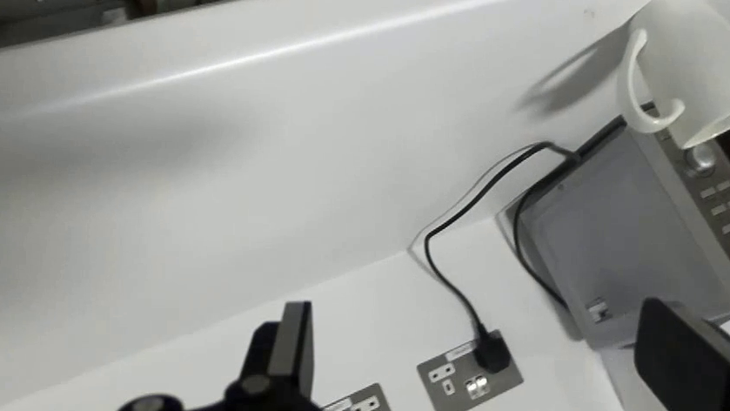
1. What's the 3D distance the white mug at x=704, y=74 to the wall socket at x=469, y=373, in m?
0.554 m.
2. What's the range from the camera to the white mug at x=704, y=74, in m?
0.422 m.
3. What depth does the camera see the wall socket at x=469, y=373 at, in m?
0.856 m.
4. Please tell me the depth of pixel x=264, y=59 as seen from the camera. Report lengths in m.
0.302 m.
5. How far is pixel x=358, y=137 from where the picture was taken, in m?
0.437 m.
6. Is pixel x=183, y=78 nearer than 0.5 m to the camera or not?
Yep.
7. Looking at this photo, is pixel x=374, y=2 or pixel x=587, y=347 farther from where the picture was taken?
Pixel x=587, y=347.
